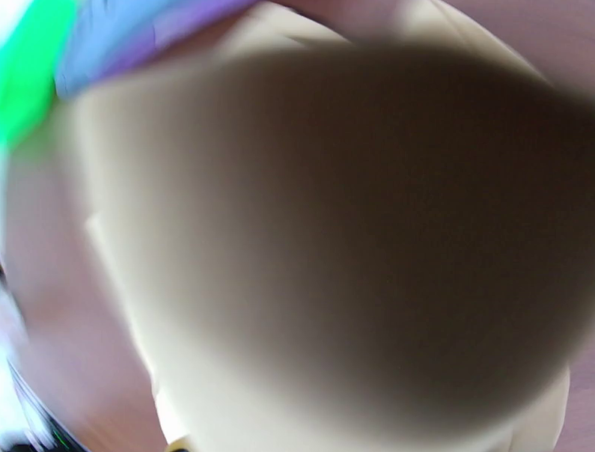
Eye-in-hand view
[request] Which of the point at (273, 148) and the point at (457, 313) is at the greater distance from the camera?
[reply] point at (273, 148)
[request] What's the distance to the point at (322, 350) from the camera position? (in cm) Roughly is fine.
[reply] 15
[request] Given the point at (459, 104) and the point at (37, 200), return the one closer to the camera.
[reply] point at (459, 104)
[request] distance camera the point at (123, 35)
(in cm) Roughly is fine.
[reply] 18
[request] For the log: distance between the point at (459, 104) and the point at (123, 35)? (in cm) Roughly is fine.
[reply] 23
